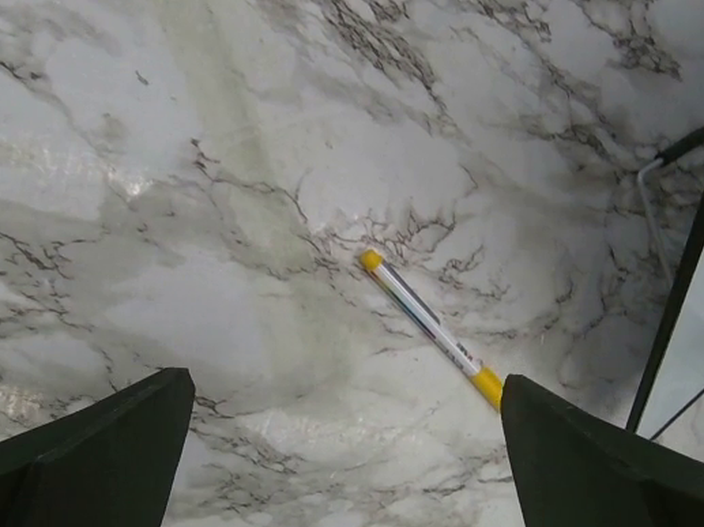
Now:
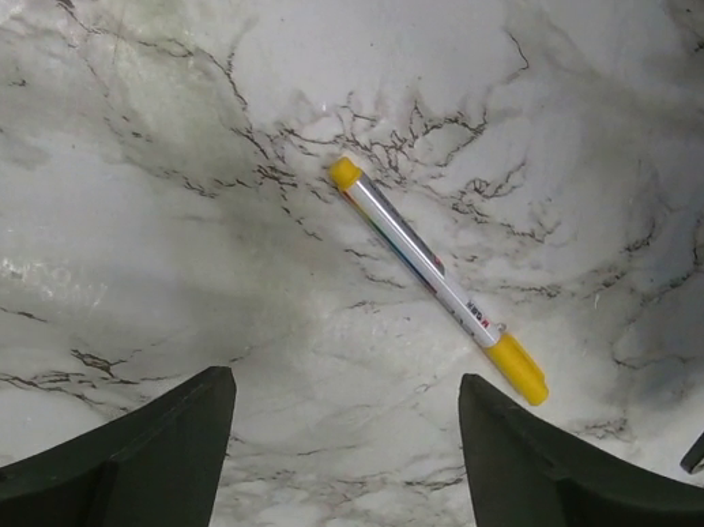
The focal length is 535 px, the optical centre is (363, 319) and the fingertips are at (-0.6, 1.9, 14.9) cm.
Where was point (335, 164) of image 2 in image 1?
[364, 254]
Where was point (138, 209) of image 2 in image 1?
[238, 290]
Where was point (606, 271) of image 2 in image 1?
[546, 317]
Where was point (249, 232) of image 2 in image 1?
[309, 303]
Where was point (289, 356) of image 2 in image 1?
[337, 391]
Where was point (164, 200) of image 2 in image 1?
[254, 284]
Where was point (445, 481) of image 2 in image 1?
[453, 487]
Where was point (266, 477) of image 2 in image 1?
[322, 490]
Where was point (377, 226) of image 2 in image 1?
[394, 294]
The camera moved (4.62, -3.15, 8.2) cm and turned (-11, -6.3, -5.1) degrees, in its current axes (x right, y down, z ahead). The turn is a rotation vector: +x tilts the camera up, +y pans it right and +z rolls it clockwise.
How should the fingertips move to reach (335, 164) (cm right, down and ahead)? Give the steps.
Match in image 1: (364, 254)
Lens distortion: small
Corrected for the turn = (364, 254) rotated by (11, 6.3, 5.1) degrees = (435, 148)
Shift in x = 435 - 335 = 100 px
Pixels from centre = 435 - 363 = 72 px
Depth = (focal length · move right - pixels from centre · move ahead) / shift = (535 · 4.62 - 72 · 8.2) / 100 = (2471.7 - 590.4) / 100 = 1881.3 / 100 = 18.8 cm
Right of the camera = (x - centre x) · depth / focal length = (335 - 363) · 18.8 / 535 = -1.0 cm
Down from the camera = (y - centre y) · depth / focal length = (164 - 319) · 18.8 / 535 = -5.4 cm
From the fingertips = (right, down, depth) - fingertips = (-1.0, -5.4, 18.8) - (-0.6, 1.9, 14.9) = (-0.4, -7.3, 3.9) cm
Between the fingers? no
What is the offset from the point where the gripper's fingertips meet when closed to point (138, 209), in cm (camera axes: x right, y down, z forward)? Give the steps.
Match in image 1: (238, 290)
Lens distortion: small
Corrected for the turn = (238, 290) rotated by (11, 6.3, 5.1) degrees = (304, 178)
Shift in x = 304 - 138 = 166 px
Pixels from centre = 304 - 363 = -59 px
Depth = (focal length · move right - pixels from centre · move ahead) / shift = (535 · 4.62 - (-59) · 8.2) / 166 = (2471.7 - (-483.8)) / 166 = 2955.5 / 166 = 17.8 cm
Right of the camera = (x - centre x) · depth / focal length = (138 - 363) · 17.8 / 535 = -7.5 cm
Down from the camera = (y - centre y) · depth / focal length = (209 - 319) · 17.8 / 535 = -3.7 cm
From the fingertips = (right, down, depth) - fingertips = (-7.5, -3.7, 17.8) - (-0.6, 1.9, 14.9) = (-6.9, -5.6, 2.9) cm
Between the fingers? no
